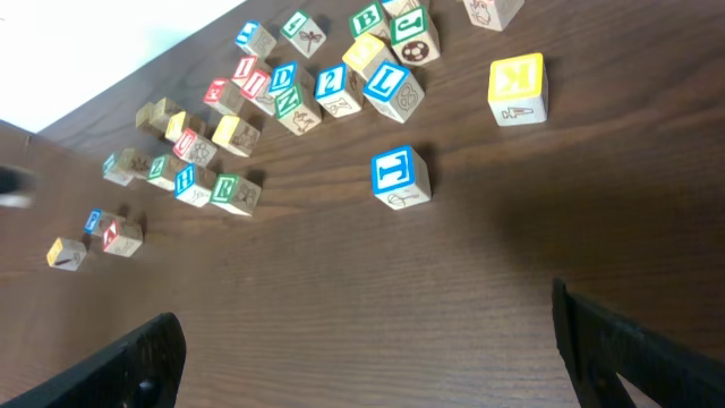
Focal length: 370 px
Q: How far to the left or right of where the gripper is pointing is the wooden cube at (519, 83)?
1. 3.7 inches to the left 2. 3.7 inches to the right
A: 2. 3.7 inches to the right
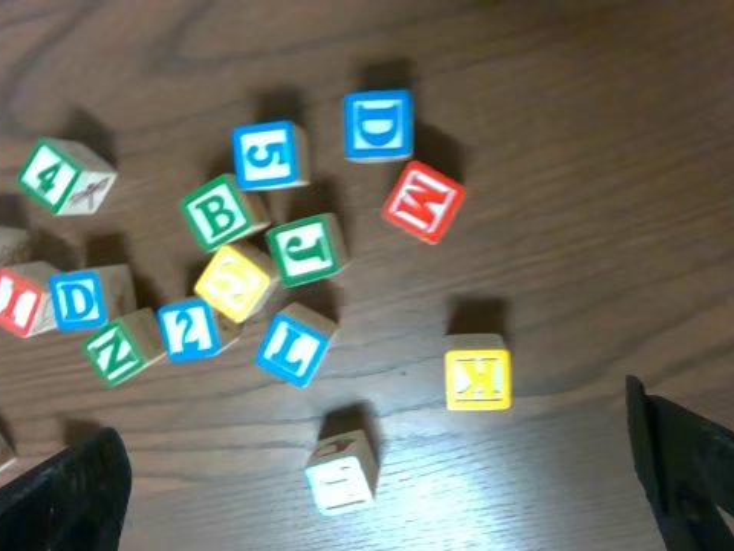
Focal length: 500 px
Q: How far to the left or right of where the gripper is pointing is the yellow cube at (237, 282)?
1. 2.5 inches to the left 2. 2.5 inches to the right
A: 1. 2.5 inches to the left
